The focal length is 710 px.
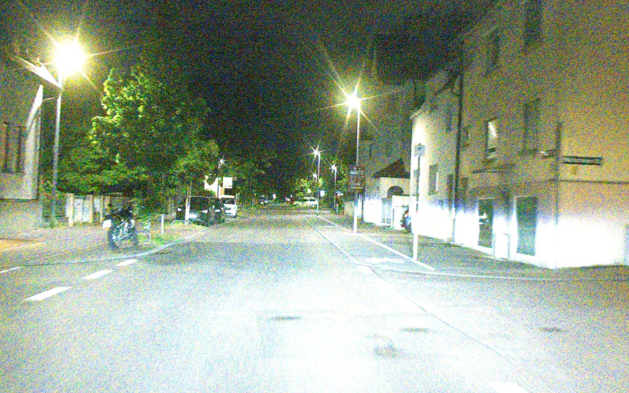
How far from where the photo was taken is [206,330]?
834 centimetres

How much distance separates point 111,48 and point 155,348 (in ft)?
102

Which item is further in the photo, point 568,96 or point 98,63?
point 98,63

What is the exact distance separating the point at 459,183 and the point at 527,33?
7.48 metres

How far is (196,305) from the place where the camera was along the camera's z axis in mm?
10333

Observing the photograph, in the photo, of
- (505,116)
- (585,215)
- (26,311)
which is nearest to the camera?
(26,311)

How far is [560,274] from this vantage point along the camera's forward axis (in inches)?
578

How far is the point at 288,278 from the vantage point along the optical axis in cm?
1405

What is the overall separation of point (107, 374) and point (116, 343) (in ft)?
4.21

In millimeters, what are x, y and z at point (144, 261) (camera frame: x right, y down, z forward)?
(-4103, 1495, 17215)

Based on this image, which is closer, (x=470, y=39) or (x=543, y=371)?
(x=543, y=371)

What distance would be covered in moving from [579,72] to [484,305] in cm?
829

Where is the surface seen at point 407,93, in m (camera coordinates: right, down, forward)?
(5.91, -6.26, 45.42)

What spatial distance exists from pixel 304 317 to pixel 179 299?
2.53 metres

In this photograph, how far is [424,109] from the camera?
32093 millimetres

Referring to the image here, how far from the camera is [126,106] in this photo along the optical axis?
77.3 feet

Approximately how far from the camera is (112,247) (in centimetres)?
2063

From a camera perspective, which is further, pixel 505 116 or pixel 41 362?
pixel 505 116

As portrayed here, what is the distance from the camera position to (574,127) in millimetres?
16672

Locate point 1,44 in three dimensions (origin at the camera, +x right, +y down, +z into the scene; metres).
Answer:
(-9.30, -4.29, 21.20)

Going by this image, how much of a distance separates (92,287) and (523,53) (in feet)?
42.6

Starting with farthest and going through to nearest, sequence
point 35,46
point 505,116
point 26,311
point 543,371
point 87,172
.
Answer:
1. point 87,172
2. point 35,46
3. point 505,116
4. point 26,311
5. point 543,371

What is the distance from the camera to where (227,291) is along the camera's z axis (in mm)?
11996
